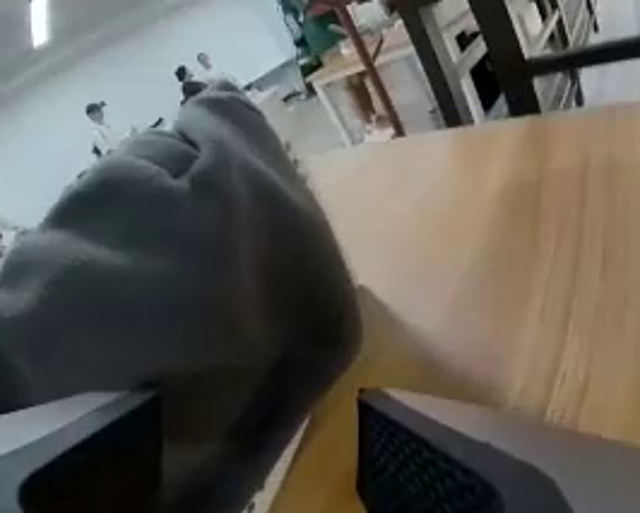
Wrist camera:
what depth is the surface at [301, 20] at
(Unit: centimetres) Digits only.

234.5

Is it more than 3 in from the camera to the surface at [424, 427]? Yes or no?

Yes.

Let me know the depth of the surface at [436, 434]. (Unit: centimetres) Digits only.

8.8

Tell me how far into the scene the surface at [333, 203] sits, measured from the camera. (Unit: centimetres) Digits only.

59.5

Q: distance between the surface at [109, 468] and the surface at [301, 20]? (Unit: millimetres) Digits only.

2892

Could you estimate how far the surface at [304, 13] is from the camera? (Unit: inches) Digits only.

89.8

